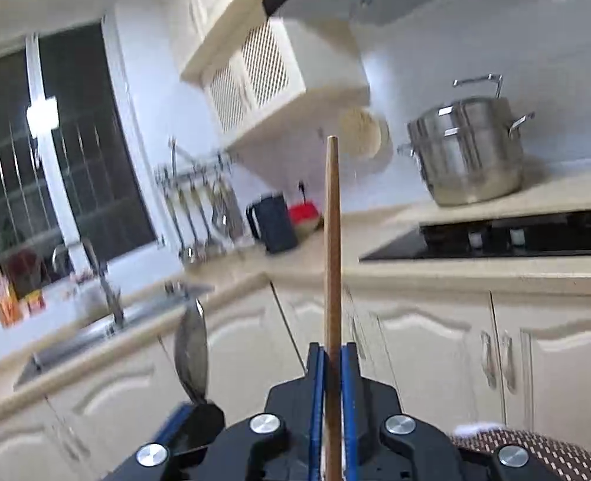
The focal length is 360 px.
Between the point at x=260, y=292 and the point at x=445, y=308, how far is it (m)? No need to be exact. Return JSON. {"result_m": 0.7}
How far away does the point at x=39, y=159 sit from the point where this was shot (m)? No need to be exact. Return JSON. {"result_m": 1.4}
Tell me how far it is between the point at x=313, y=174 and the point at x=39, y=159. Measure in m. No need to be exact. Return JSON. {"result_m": 1.4}
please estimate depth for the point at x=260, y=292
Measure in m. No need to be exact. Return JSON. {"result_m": 1.2}
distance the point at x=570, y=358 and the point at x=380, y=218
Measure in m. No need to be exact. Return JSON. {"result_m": 1.0}
